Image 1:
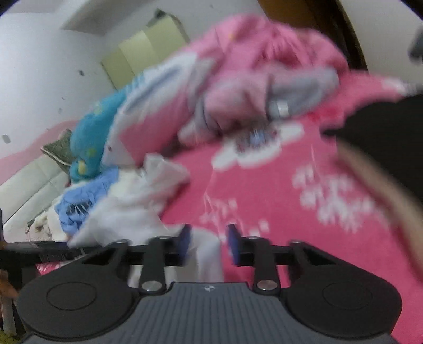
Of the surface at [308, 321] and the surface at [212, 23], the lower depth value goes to the surface at [308, 321].
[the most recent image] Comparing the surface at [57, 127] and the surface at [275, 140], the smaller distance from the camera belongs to the surface at [275, 140].
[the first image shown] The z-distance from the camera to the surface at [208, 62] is 59.2 cm.
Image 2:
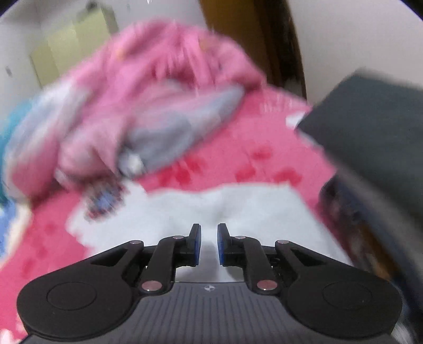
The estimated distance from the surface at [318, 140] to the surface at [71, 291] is 18.0 cm.
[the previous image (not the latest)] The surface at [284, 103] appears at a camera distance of 46.6 cm.
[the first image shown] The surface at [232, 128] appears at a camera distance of 57.3 cm.
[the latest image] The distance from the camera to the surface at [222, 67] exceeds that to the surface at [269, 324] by 62.3 cm.
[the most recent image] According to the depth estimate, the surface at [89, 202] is 41.4 cm from the camera.
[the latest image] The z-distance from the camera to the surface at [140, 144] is 42.7 cm.
